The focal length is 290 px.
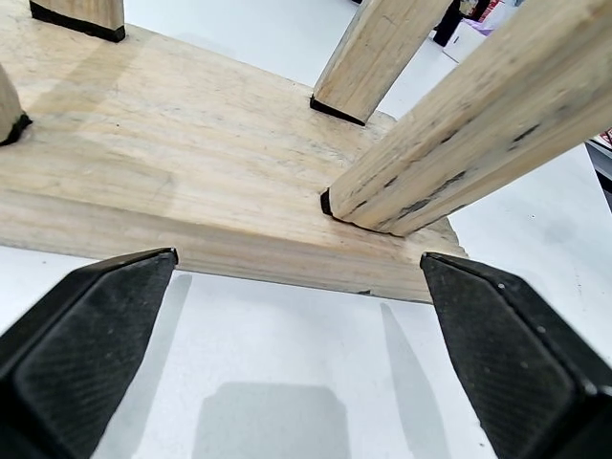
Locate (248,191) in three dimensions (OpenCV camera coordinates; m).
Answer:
(-0.021, -0.019, 0.105)

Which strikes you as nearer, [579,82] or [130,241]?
[579,82]

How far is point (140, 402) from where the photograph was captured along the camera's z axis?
81 millimetres

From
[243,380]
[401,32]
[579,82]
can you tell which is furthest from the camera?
[401,32]

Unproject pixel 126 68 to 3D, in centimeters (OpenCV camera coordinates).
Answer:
(-7.9, -7.8, 12.7)

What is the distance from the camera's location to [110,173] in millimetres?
92

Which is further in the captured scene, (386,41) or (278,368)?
(386,41)

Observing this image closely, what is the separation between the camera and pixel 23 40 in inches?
4.52

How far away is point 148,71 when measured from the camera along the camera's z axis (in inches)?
5.19

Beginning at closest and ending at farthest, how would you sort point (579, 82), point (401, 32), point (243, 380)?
point (579, 82) < point (243, 380) < point (401, 32)

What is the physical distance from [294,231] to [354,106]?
0.105m

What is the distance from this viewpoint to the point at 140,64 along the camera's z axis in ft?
0.436

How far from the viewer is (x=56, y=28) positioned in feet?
0.419

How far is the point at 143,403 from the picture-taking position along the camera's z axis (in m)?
0.081

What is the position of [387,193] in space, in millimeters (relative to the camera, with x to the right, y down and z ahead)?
(28, -17, 97)

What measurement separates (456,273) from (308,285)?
62 mm

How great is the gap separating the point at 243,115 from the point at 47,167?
0.079 metres

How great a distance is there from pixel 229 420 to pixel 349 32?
0.584 ft

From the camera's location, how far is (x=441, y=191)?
3.69 inches

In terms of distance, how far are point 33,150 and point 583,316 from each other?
28.4 centimetres

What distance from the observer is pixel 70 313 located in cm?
5.5

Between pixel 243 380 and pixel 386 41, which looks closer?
pixel 243 380

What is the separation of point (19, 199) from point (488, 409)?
0.430 ft
